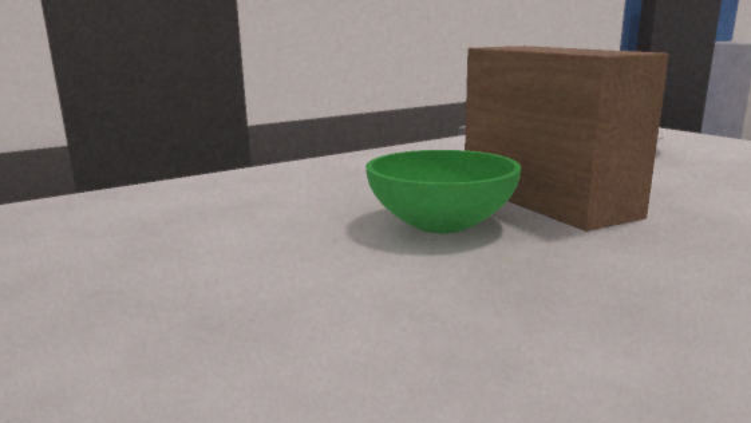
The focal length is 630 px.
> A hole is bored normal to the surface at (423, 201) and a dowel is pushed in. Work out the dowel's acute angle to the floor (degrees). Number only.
20
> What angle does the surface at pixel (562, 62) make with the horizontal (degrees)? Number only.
89
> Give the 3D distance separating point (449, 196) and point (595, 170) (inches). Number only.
3.5
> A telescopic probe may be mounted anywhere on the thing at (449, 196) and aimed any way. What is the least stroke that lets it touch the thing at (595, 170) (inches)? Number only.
0.8
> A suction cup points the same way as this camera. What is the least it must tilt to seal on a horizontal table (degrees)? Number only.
73
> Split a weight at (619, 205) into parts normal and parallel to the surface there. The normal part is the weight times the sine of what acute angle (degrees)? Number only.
0
